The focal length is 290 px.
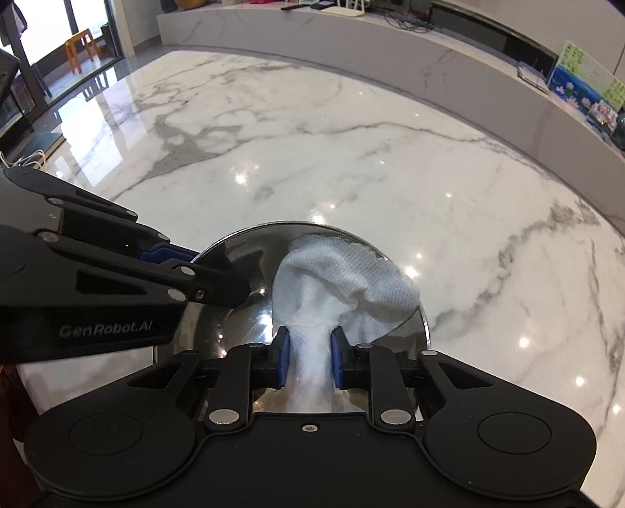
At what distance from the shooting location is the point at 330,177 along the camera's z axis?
0.27m

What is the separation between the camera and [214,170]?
0.28m

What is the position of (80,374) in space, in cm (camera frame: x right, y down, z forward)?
(-18.7, 9.1, 17.0)

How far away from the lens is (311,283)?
0.14m

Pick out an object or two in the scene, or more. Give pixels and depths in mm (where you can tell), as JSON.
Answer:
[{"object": "wooden stool", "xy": [72, 52]}, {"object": "white marble table", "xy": [351, 156], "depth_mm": 288}, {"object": "raised marble counter", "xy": [390, 51], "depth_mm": 1006}, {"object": "shiny steel bowl", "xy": [234, 254], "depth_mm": 142}, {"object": "white cloth", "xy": [344, 273], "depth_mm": 138}]

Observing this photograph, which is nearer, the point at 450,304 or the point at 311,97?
the point at 450,304

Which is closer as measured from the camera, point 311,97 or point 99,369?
point 99,369

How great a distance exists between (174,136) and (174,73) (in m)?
0.25

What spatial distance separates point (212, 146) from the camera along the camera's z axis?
29.6 centimetres

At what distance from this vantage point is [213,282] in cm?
13.3

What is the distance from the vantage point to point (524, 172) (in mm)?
298

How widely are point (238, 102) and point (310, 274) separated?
320mm

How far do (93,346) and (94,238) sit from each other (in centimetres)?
7.4

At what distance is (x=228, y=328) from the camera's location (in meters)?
0.15

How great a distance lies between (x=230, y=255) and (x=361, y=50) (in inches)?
53.97

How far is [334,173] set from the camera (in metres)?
0.27

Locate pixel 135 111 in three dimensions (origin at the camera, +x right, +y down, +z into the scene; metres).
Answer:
(-0.274, -0.237, 0.354)

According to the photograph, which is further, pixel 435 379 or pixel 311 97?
pixel 311 97
